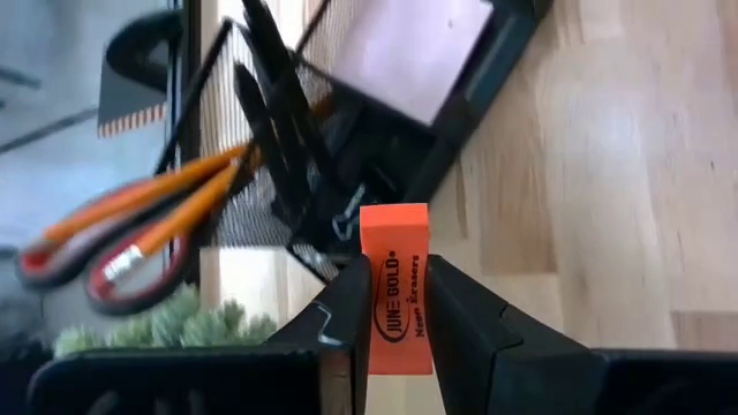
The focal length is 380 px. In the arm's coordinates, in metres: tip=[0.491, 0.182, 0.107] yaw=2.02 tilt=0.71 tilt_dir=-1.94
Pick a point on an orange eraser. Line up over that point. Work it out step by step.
Orange eraser: at (396, 283)
Going straight down, the gripper lands at: (406, 276)
Offset right in the image ~ 0.001 m
Offset up in the image ~ -0.002 m
Image right, in the arm's axes = (cos(yaw), sin(yaw)) = (cos(2.02), sin(2.02)) = (-0.434, 0.901)
Image up, in the arm's axes = (-sin(yaw), cos(yaw)) = (-0.901, -0.434)
Move = offset right * image right + offset up * image up = 0.001 * (-0.434, 0.901) + (-0.002) * (-0.901, -0.434) = (0.001, 0.002) m
New position = tip + move = (0.491, 0.182) + (0.001, 0.002) = (0.492, 0.184) m
Distance to move = sqrt(0.001**2 + 0.002**2) = 0.002 m
Already lined up (within 0.02 m)? 0.002 < 0.02, so yes
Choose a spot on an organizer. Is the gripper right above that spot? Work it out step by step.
Organizer: at (381, 173)
Going straight down, the gripper lands at: (406, 276)
Offset right in the image ~ -0.057 m
Offset up in the image ~ 0.056 m
Image right, in the arm's axes = (cos(yaw), sin(yaw)) = (cos(2.02), sin(2.02)) = (-0.434, 0.901)
Image up, in the arm's axes = (-sin(yaw), cos(yaw)) = (-0.901, -0.434)
Move = offset right * image right + offset up * image up = -0.057 * (-0.434, 0.901) + 0.056 * (-0.901, -0.434) = (-0.026, -0.076) m
New position = tip + move = (0.491, 0.182) + (-0.026, -0.076) = (0.465, 0.106) m
Distance to move = sqrt((-0.026)**2 + (-0.076)**2) = 0.080 m
Lined up (within 0.02 m)? 0.080 >= 0.02, so no
